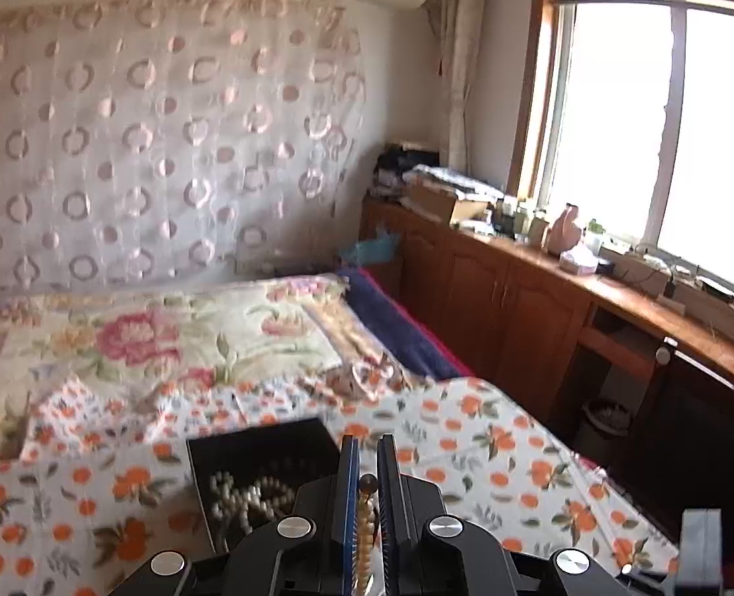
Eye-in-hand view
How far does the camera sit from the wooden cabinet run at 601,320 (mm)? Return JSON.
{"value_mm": 1239}
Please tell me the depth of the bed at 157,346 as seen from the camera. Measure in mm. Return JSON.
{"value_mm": 1016}
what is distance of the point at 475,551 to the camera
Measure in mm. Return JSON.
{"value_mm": 63}
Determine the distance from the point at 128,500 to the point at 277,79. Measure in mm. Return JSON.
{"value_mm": 2071}
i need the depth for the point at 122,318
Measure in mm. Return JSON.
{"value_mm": 1124}
